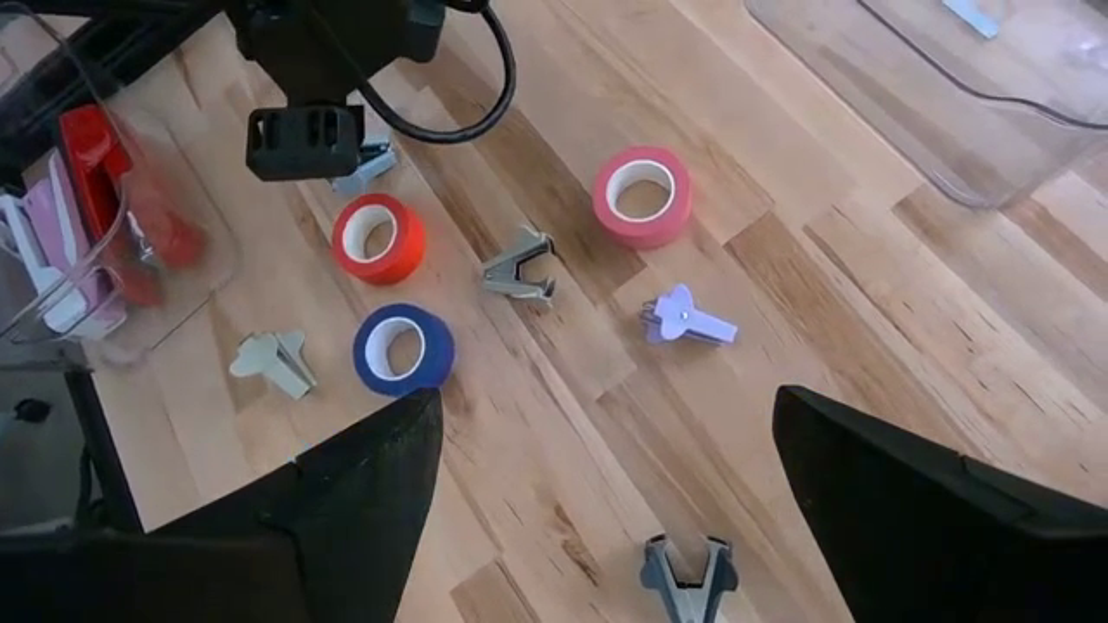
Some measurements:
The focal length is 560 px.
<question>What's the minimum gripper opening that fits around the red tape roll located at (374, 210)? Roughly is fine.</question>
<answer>I'd say 0.07 metres.</answer>
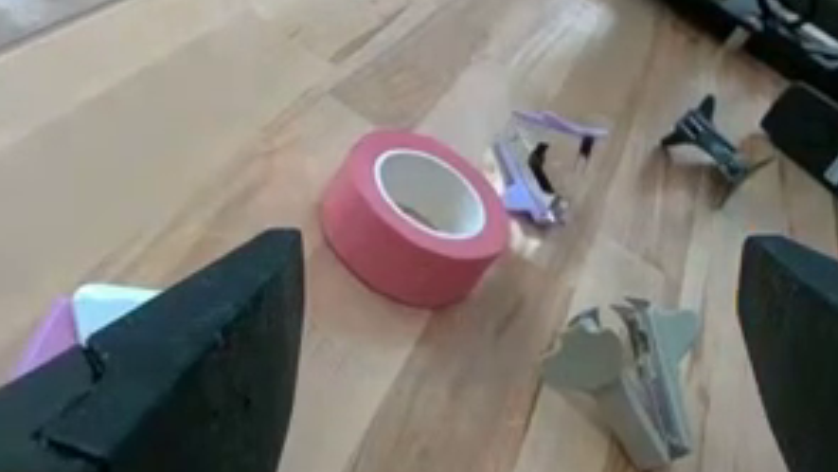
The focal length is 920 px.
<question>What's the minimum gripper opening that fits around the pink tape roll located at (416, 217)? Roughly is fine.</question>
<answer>I'd say 0.06 metres.</answer>
